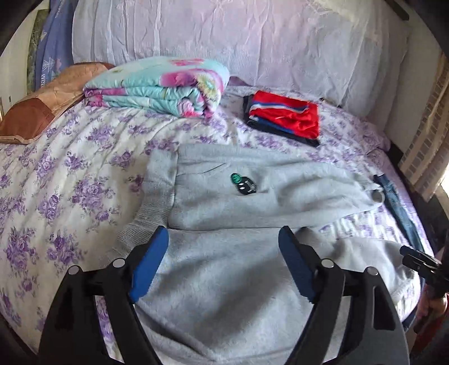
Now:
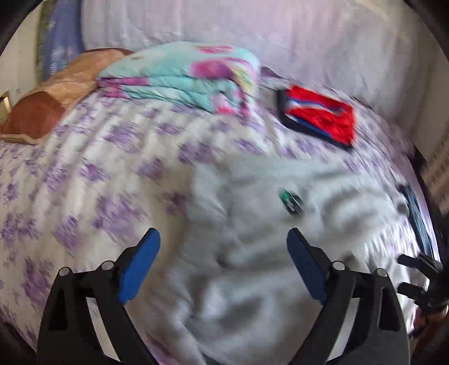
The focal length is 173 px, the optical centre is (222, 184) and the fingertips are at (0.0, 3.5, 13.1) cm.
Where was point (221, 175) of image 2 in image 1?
[172, 157]
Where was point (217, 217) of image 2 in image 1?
[167, 190]
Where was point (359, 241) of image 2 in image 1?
[321, 221]
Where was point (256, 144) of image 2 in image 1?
[214, 139]
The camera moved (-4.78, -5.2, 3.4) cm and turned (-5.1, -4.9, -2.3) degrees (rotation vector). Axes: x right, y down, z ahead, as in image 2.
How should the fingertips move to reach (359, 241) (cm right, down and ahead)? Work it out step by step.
Match in image 1: (321, 221)
Lens distortion: too large to triangulate
Depth ~ 17.8 cm
Right of the camera ~ 19.4 cm
Down from the camera ~ 8.2 cm
Offset = (right, down, depth) - fingertips = (19.4, 8.2, 17.8) - (0.0, 3.5, 13.1) = (19.4, 4.7, 4.7) cm
Would closing now pinch that exact spot? no
